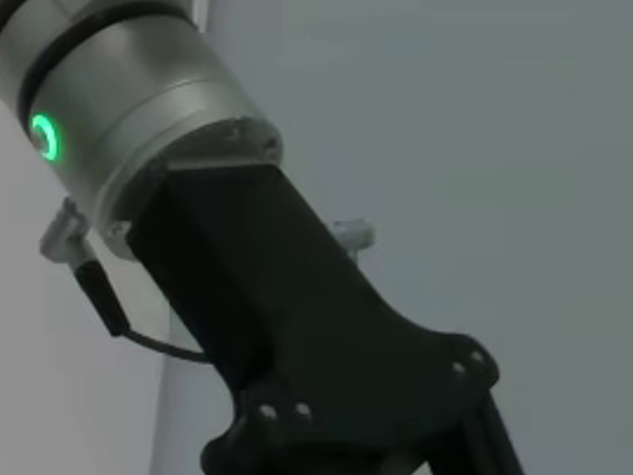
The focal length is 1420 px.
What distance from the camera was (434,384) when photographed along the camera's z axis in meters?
0.368

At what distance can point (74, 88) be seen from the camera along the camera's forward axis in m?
0.395

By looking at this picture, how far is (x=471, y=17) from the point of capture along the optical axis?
863 millimetres

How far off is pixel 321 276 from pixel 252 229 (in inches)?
0.87

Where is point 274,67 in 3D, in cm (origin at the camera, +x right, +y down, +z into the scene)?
(-2.9, -11.8, 98.6)

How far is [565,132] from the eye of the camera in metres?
0.795

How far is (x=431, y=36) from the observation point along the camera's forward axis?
0.885 meters

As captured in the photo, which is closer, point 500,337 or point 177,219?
point 177,219

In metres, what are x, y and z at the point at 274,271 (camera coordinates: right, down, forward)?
(-0.011, 0.009, 0.375)

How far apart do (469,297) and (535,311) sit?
0.161 ft

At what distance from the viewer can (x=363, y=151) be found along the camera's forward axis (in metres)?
0.907

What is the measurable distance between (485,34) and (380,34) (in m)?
0.090

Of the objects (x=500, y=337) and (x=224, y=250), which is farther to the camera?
(x=500, y=337)

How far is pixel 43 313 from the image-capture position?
3.057 feet

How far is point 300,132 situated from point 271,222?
572mm

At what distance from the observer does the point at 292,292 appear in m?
0.373

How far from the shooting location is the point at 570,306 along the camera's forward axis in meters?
0.771

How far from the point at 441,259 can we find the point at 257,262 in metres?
0.476

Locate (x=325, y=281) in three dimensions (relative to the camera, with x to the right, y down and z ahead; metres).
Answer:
(0.002, 0.012, 0.380)

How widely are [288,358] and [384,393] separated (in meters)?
0.026
